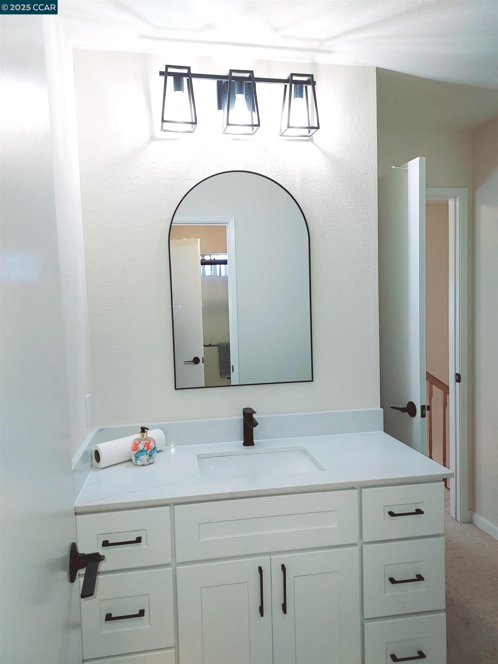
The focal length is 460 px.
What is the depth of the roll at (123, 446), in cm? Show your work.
Edge pixels: (92, 458), (165, 436)
Actual size: about 30.0 cm
Size in pixels = sqrt((165 - 92)^2 + (458 - 436)^2) = 76 px
Distance = focal length * actual size / size in pixels = 460 * 30.0 / 76 = 181.6 cm
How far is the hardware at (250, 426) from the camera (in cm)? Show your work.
Edge pixels: (250, 407), (250, 446)
Actual size: about 16.0 cm
Size in pixels = 446 - 407 = 39 px
Distance = focal length * actual size / size in pixels = 460 * 16.0 / 39 = 188.7 cm
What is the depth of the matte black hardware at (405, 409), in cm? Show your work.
Edge pixels: (390, 406), (415, 416)
Actual size: about 12.0 cm
Size in pixels = sqrt((415 - 390)^2 + (416 - 406)^2) = 27 px
Distance = focal length * actual size / size in pixels = 460 * 12.0 / 27 = 204.4 cm
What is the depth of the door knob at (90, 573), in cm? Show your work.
Edge pixels: (72, 542), (88, 597)
Actual size: about 10.3 cm
Size in pixels = sqrt((88 - 72)^2 + (597 - 542)^2) = 57 px
Distance = focal length * actual size / size in pixels = 460 * 10.3 / 57 = 83.1 cm
